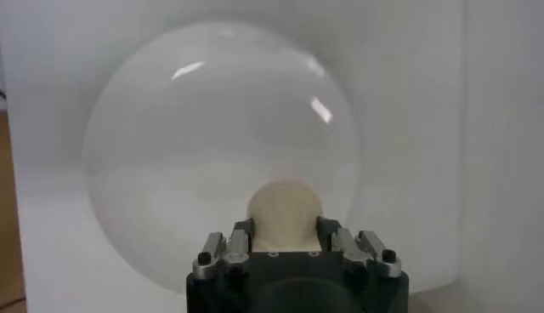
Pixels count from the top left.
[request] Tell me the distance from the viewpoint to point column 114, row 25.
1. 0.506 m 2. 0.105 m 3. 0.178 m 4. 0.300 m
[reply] 4. 0.300 m
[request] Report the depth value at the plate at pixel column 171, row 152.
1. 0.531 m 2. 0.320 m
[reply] 2. 0.320 m
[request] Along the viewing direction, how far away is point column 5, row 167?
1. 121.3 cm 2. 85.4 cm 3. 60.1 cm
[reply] 2. 85.4 cm
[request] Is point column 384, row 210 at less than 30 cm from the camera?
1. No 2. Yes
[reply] 1. No
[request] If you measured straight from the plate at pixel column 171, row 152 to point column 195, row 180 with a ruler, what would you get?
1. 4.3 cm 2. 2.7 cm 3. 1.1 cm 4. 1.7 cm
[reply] 1. 4.3 cm
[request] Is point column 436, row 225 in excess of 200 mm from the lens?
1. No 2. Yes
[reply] 2. Yes
